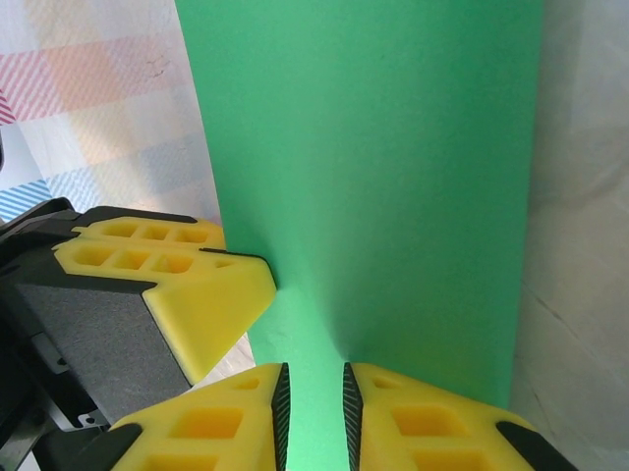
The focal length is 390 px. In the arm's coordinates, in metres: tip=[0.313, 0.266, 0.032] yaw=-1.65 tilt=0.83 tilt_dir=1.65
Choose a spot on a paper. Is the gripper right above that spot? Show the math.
Paper: at (373, 147)
Where the gripper would land: (353, 352)
Offset right in the picture: about 0.000 m
Offset up in the picture: about 0.055 m
Picture right, in the arm's axes = (cos(yaw), sin(yaw)) = (cos(-1.65), sin(-1.65)) = (-0.079, -0.997)
Picture up, in the arm's axes = (-sin(yaw), cos(yaw)) = (0.997, -0.079)
Move = offset right * picture right + offset up * picture up = 0.000 * (-0.079, -0.997) + 0.055 * (0.997, -0.079) = (0.055, -0.004) m
Target = tip + move = (0.313, 0.266) + (0.055, -0.004) = (0.368, 0.262) m
Distance to move = sqrt(0.055^2 + (-0.004)^2) = 0.055 m
Lined up (within 0.02 m)? 0.055 >= 0.02, so no
